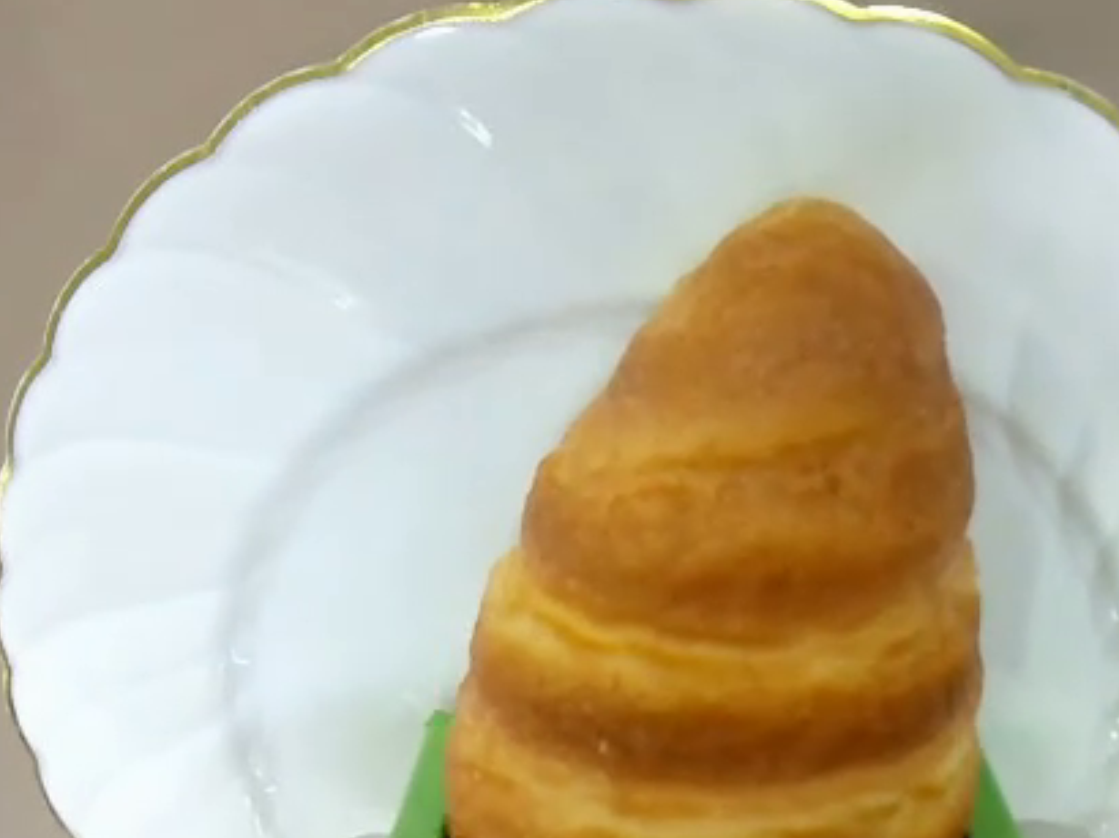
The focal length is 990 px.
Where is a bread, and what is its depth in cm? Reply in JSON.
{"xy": [738, 601], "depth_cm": 9.8}
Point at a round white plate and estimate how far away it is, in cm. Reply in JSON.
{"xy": [246, 435], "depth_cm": 12.3}
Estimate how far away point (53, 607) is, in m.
0.134
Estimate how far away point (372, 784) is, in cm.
14.7
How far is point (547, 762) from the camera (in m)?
0.101
